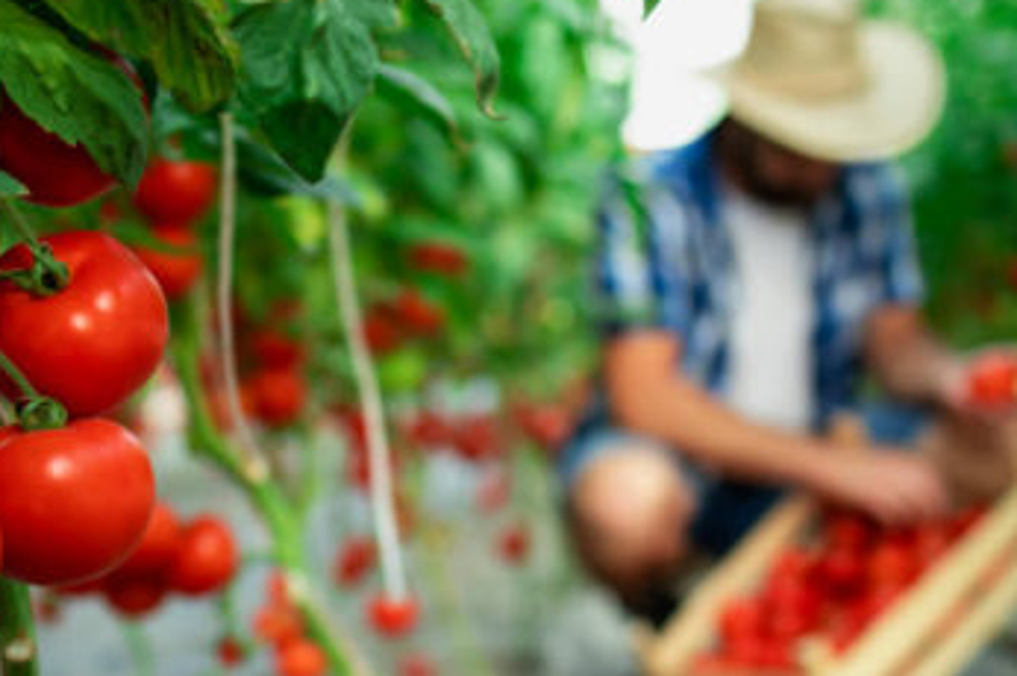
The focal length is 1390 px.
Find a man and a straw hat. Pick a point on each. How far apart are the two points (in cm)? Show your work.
Man: pixel (777, 310), depth ≈ 190.3 cm
Straw hat: pixel (833, 77), depth ≈ 176.6 cm
Gap in the image plane ≈ 28.3 cm
Depth gap = 190.3 - 176.6 = 13.7 cm
Total distance = √(gap in the image plane² + depth gap²) = √(28.3² + 13.7²) = 31.4 cm
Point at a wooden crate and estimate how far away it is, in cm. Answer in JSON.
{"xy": [874, 665], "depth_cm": 143.3}
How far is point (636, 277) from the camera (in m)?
1.78
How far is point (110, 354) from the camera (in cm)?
58.4
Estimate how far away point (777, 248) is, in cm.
188.5
